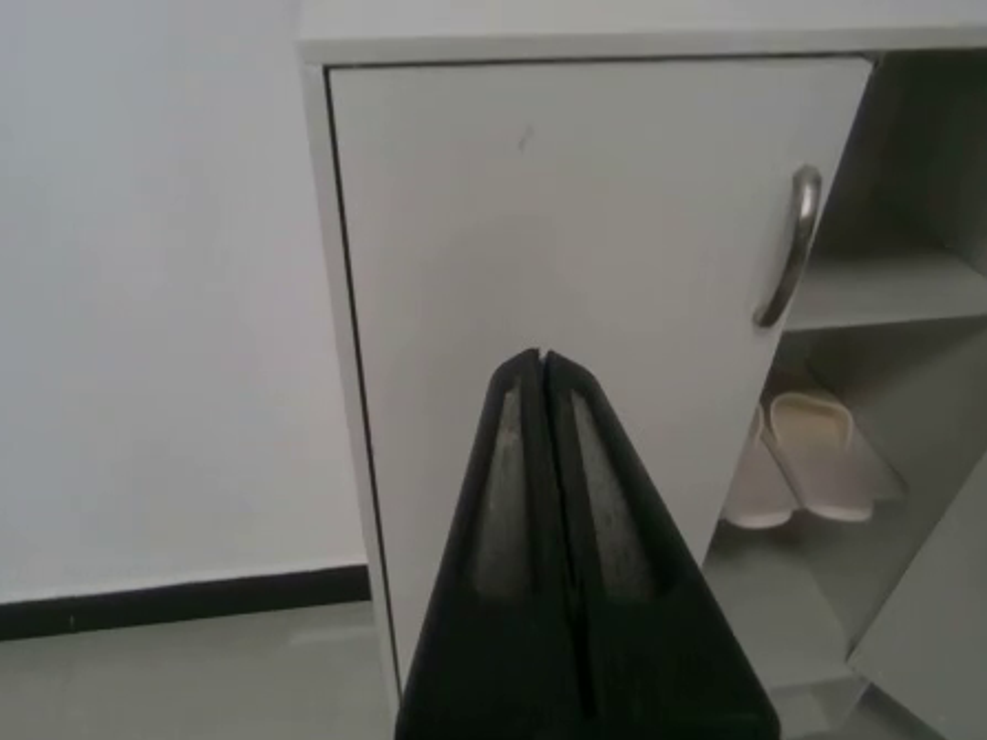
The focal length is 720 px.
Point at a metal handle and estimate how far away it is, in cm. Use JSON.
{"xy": [807, 180], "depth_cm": 32.8}
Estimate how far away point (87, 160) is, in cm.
54.1
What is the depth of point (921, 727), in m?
0.839
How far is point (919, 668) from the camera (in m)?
0.681
